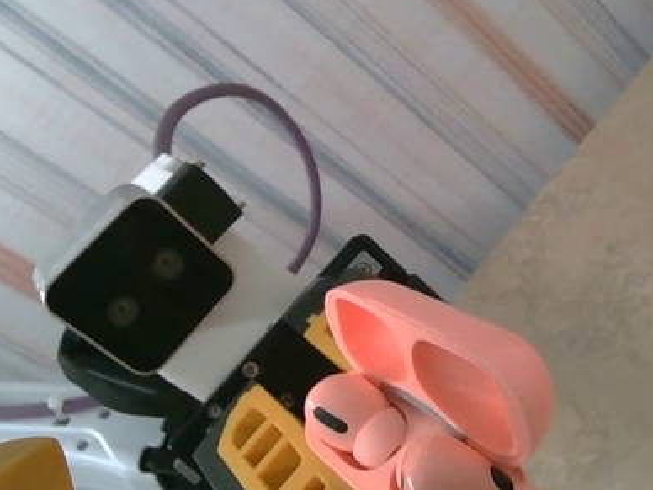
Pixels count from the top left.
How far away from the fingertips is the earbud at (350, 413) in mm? Estimated at 37 millimeters.
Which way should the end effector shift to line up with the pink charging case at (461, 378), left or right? My answer: right.
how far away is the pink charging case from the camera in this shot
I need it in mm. The pink charging case sits about 117 millimeters away.
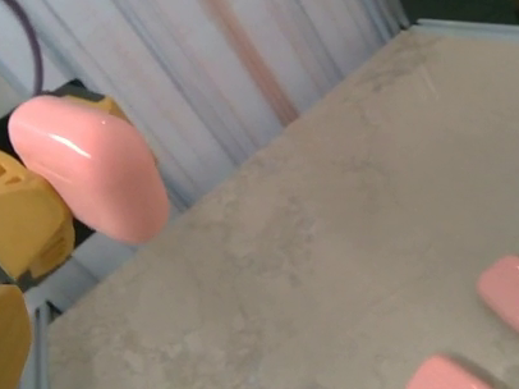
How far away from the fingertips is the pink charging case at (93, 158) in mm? Estimated at 75 millimeters.
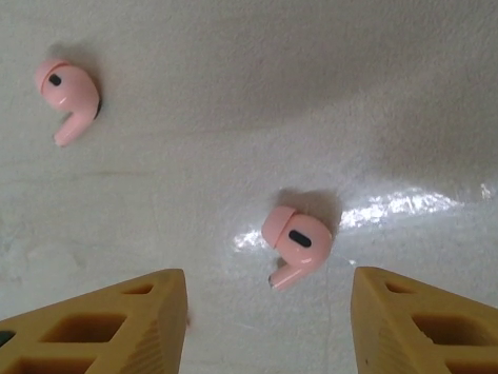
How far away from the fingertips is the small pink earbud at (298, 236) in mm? Estimated at 27 millimeters.
